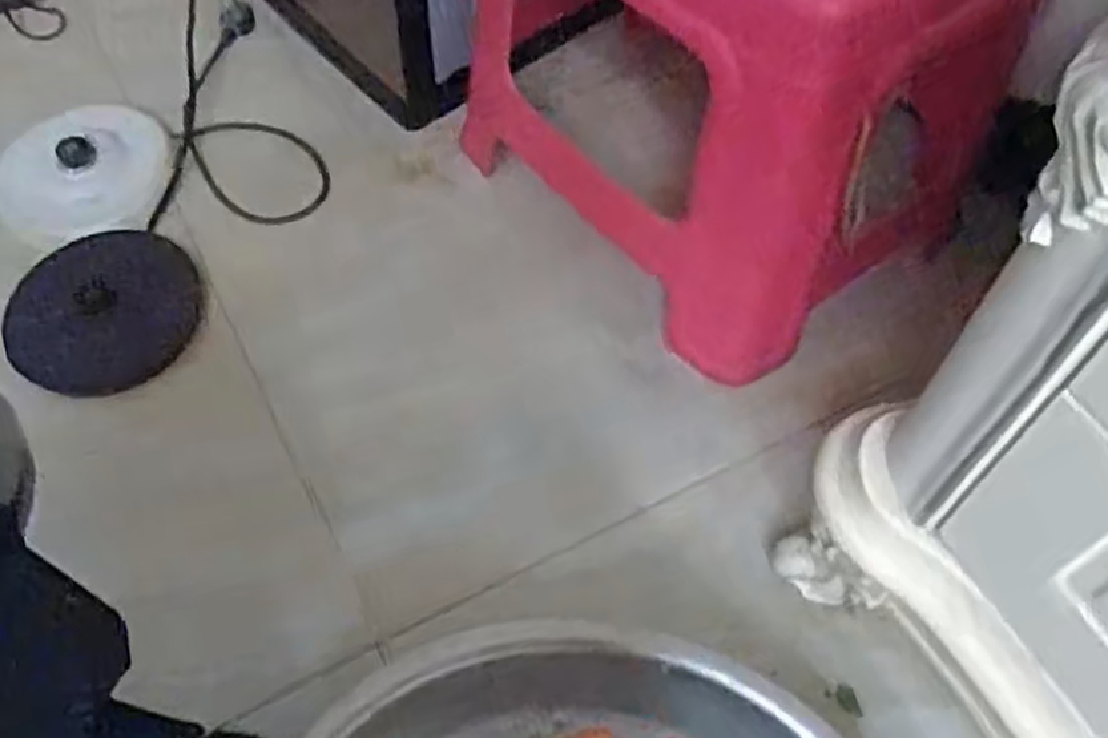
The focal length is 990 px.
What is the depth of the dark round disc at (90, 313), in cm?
83.0
